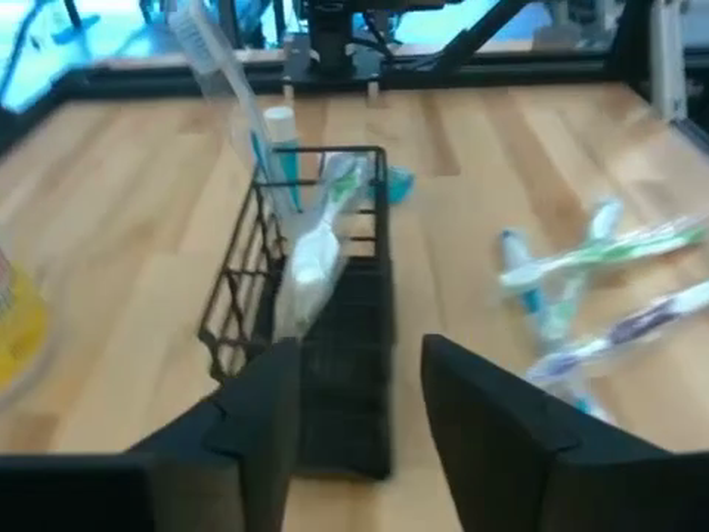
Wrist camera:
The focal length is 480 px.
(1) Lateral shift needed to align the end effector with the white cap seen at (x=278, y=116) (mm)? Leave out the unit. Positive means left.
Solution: 43
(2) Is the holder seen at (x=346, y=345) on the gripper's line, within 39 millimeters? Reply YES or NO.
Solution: NO
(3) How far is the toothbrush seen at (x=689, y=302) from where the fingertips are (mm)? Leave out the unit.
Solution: 294
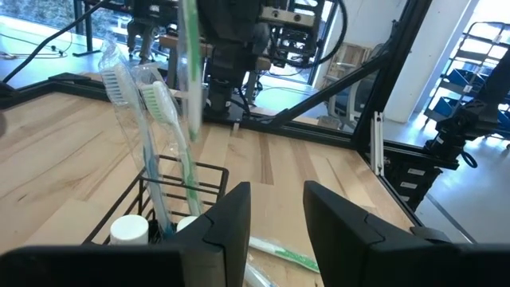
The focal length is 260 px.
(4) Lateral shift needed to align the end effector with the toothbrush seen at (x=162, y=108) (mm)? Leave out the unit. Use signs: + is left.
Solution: 75
